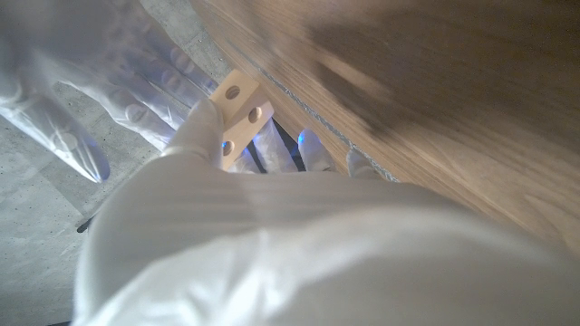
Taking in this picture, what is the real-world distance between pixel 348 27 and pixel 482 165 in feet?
0.380

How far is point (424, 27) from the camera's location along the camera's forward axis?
0.098 m

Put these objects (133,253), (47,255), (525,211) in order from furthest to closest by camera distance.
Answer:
(47,255)
(525,211)
(133,253)

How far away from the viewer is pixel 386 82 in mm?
142

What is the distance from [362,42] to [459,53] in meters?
0.061

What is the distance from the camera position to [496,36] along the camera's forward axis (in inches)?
3.08

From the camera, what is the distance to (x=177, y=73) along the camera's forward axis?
0.680 ft

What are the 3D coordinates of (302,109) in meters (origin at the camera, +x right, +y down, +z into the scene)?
(0.028, -0.093, 0.343)

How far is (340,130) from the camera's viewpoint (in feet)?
0.876

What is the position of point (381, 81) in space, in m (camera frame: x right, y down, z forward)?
(0.069, -0.057, 0.146)

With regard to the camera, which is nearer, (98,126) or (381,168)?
(381,168)

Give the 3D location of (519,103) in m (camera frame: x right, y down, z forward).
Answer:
(0.099, -0.025, 0.086)

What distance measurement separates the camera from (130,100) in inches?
6.70

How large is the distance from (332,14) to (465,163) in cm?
12.8

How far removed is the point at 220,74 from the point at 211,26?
0.751 feet

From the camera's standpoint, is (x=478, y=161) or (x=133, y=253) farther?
(x=478, y=161)

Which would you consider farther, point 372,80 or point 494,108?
point 372,80

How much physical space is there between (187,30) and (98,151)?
2.118ft

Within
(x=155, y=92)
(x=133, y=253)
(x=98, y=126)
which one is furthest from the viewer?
(x=98, y=126)

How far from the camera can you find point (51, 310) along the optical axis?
96.4cm

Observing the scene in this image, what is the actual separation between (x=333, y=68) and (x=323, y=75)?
0.024m

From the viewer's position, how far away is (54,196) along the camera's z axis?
697 mm

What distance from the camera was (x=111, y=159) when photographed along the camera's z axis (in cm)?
72.3
